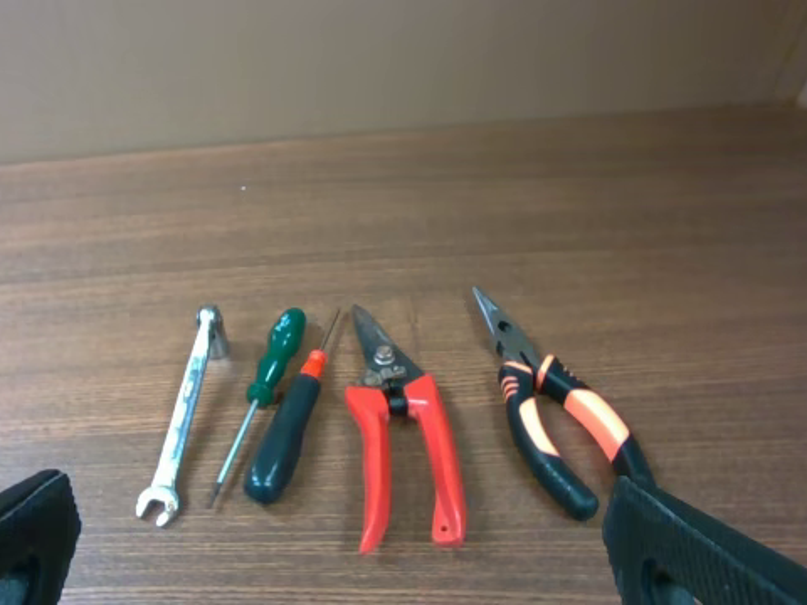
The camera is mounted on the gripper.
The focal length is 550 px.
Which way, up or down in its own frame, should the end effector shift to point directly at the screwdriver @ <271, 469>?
down
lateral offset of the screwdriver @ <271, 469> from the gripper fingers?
3.3 cm left
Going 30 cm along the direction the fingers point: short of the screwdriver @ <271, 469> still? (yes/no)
no
